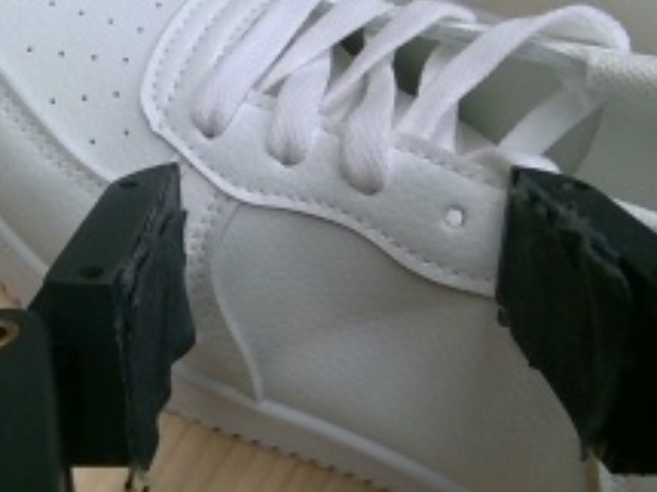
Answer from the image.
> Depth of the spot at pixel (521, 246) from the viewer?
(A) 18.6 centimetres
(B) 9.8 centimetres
B
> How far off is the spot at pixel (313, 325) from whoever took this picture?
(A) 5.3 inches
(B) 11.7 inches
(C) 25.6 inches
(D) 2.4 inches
A
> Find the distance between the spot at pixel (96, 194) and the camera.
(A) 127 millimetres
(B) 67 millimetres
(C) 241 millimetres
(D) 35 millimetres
A
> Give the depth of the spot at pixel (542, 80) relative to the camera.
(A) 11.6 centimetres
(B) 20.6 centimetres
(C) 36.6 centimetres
A
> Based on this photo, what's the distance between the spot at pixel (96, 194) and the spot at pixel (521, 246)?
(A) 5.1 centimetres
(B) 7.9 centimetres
B
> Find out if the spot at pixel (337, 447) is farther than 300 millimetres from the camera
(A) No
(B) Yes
A
